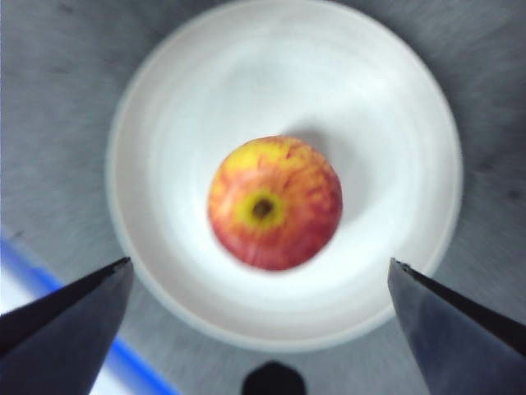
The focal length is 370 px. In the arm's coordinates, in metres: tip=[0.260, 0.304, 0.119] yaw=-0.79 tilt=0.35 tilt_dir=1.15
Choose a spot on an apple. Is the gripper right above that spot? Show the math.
Apple: at (275, 202)
Going straight down, the gripper lands at: (279, 246)
Error right in the picture ≈ -0.003 m
Error up in the picture ≈ 0.021 m
Picture right, in the arm's axes = (cos(yaw), sin(yaw)) = (cos(-0.79), sin(-0.79)) = (0.704, -0.710)
Picture up, in the arm's axes = (-sin(yaw), cos(yaw)) = (0.710, 0.704)
Move = error right × picture right + error up × picture up = -0.003 × (0.704, -0.710) + 0.021 × (0.710, 0.704) = (0.013, 0.017) m
Goal = tip + move = (0.260, 0.304) + (0.013, 0.017) = (0.273, 0.321) m
Distance to move = √(0.013² + 0.017²) = 0.021 m
Lined up (within 0.02 m)? 0.021 ≥ 0.02, so no
